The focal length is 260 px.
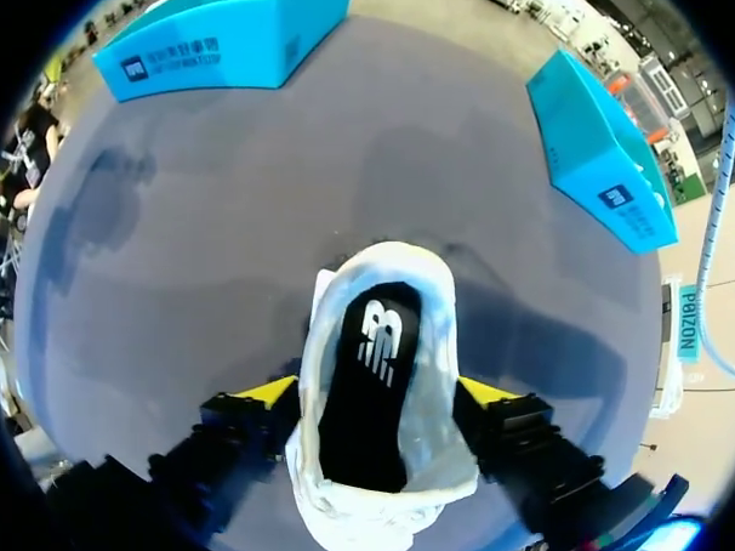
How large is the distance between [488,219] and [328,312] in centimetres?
22.0

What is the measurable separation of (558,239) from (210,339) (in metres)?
0.429

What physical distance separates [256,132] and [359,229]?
0.541ft

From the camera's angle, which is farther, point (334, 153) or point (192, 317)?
point (334, 153)

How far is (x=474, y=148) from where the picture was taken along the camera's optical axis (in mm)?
279

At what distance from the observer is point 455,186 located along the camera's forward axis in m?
0.260

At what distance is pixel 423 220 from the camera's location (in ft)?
0.803

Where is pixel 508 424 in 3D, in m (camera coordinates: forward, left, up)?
(0.060, -0.044, -0.046)

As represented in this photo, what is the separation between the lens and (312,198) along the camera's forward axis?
0.751 feet

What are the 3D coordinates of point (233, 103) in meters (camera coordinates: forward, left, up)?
(0.234, 0.170, 0.217)

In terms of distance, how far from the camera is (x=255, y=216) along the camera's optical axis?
0.217 m

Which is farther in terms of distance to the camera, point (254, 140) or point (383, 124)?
point (383, 124)

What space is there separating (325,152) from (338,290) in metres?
0.179

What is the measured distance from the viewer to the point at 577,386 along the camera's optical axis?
25.0 cm

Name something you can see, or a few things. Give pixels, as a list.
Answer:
- black insole (374,342)

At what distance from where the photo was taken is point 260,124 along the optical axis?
23.4 centimetres

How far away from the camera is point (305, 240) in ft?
0.724

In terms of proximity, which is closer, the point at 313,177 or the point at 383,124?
the point at 313,177
